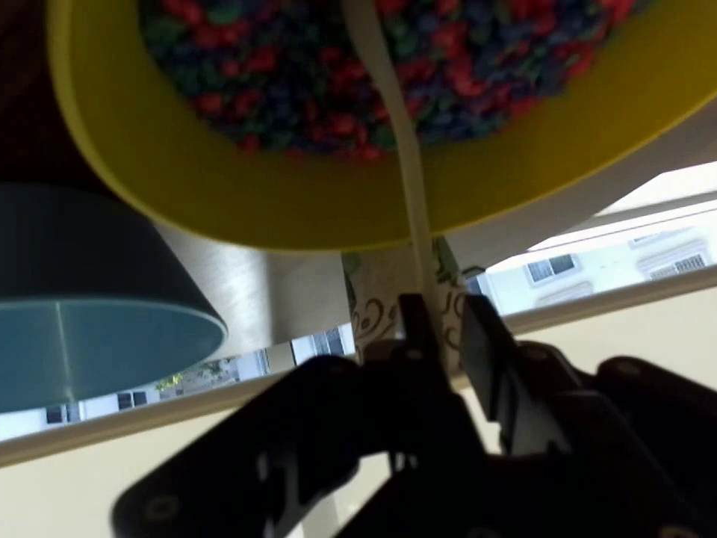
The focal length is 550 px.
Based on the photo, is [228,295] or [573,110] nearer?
[573,110]

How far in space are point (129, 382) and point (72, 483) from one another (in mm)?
682

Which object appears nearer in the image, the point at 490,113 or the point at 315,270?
the point at 490,113

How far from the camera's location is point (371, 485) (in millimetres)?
885

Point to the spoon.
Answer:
(411, 165)

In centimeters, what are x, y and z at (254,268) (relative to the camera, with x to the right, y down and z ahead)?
(-7.2, 0.0, 37.7)

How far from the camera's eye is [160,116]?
5.57 inches

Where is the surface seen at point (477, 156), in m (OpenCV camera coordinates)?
(0.043, -0.041, 0.201)

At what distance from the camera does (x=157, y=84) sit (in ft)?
0.458

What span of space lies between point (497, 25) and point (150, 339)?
247 mm

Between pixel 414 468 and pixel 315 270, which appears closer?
pixel 414 468

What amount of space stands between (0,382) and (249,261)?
0.155 m

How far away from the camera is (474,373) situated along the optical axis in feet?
0.498

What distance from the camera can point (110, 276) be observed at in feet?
0.649

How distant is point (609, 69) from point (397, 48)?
0.073 metres

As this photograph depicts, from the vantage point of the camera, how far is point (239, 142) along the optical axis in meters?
0.172

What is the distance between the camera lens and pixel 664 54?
16.0 cm

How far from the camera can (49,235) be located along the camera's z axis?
20.0 centimetres
